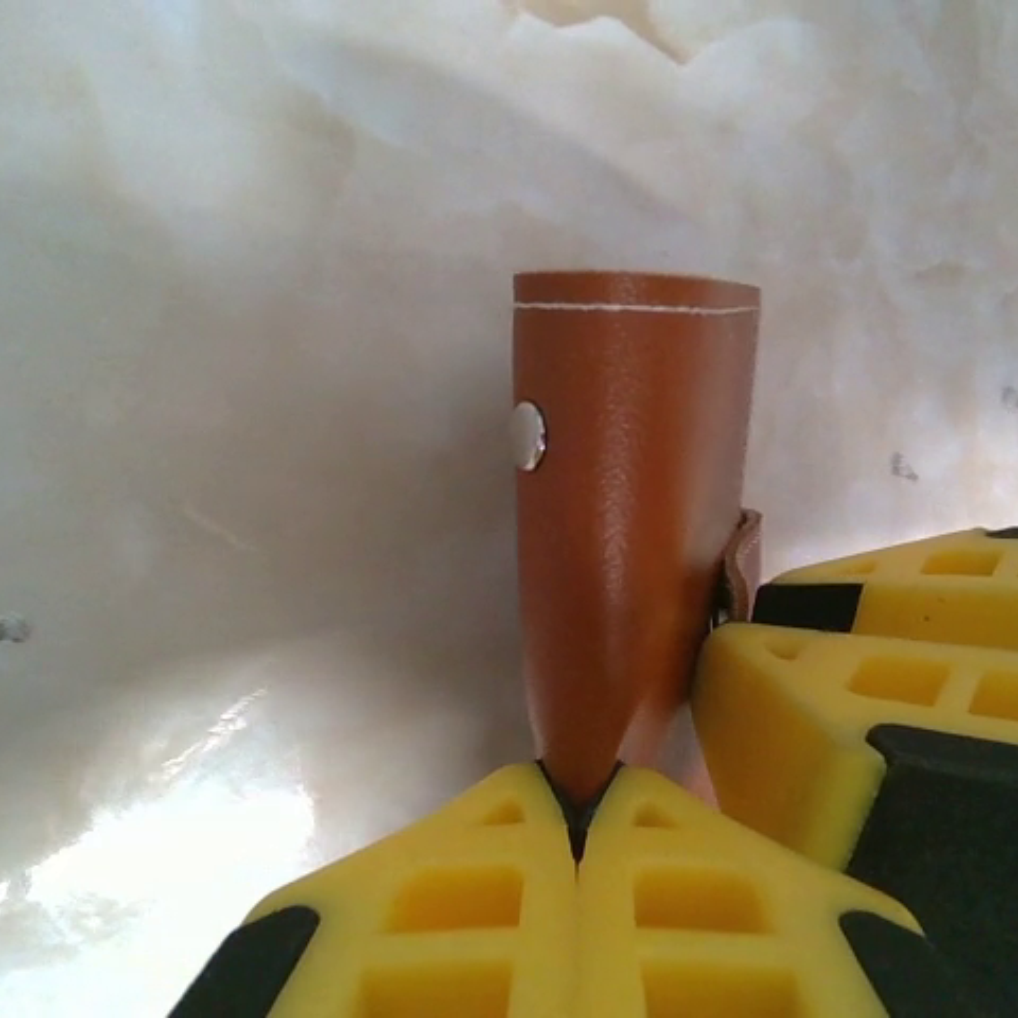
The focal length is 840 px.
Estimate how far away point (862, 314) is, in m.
0.182
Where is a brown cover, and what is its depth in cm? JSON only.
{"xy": [635, 361], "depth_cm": 7.7}
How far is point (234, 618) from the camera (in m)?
0.111
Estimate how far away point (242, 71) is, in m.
0.103
